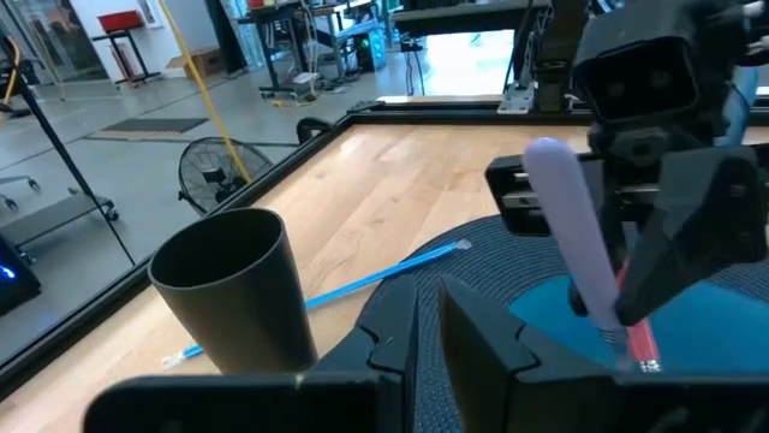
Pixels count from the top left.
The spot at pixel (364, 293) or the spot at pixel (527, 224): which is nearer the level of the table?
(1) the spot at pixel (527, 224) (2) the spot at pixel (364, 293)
2
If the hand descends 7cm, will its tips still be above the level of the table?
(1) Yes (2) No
1
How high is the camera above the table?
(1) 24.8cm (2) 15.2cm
1
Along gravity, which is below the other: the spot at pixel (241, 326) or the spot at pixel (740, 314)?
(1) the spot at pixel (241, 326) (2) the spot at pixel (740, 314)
2
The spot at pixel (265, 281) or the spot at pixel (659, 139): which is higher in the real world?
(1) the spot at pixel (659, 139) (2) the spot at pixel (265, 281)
1
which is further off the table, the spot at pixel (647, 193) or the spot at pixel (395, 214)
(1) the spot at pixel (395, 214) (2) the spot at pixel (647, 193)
2
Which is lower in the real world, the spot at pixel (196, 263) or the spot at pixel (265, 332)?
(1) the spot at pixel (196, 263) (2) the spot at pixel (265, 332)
2
